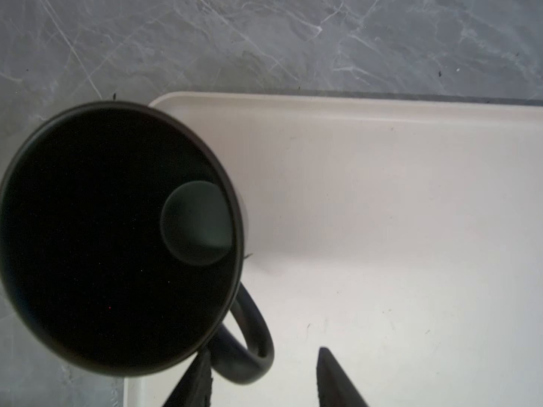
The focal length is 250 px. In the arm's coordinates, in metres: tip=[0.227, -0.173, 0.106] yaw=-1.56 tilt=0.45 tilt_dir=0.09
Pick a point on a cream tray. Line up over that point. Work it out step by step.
Cream tray: pixel (419, 233)
Spot straight below the gripper: (266, 291)
Gap right in the picture ≈ 0.109 m
Gap up in the picture ≈ 0.041 m
Picture right, in the arm's axes = (cos(yaw), sin(yaw)) = (cos(-1.56), sin(-1.56)) = (0.011, -1.000)
Picture up, in the arm's axes = (-sin(yaw), cos(yaw)) = (1.000, 0.011)
Move = gap right × picture right + gap up × picture up = 0.109 × (0.011, -1.000) + 0.041 × (1.000, 0.011) = (0.042, -0.109) m
Target = tip + move = (0.227, -0.173) + (0.042, -0.109) = (0.269, -0.282) m
Length of the move = √(0.042² + (-0.109)²) = 0.117 m
Already lined up (within 0.02 m)? 0.117 ≥ 0.02, so no
